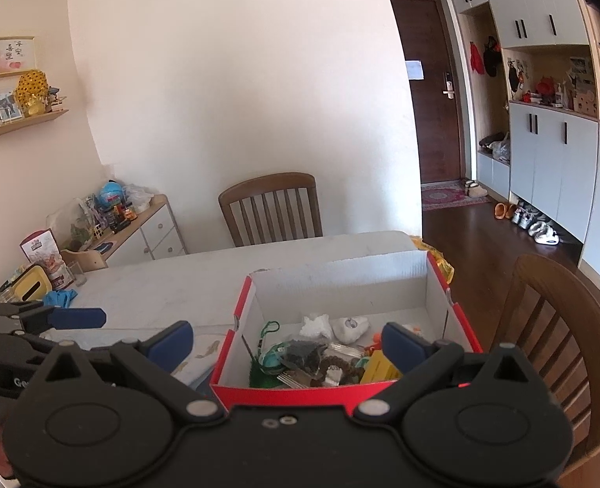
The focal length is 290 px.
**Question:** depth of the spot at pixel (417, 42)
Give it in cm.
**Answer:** About 225.3 centimetres.

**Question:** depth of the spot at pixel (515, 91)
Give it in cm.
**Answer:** About 168.4 centimetres.

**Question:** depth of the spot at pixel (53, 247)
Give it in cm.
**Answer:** About 76.4 centimetres.

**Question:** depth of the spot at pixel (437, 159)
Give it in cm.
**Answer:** About 283.3 centimetres.

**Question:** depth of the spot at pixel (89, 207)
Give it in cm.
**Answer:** About 115.8 centimetres.

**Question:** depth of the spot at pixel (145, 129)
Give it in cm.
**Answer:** About 126.5 centimetres.

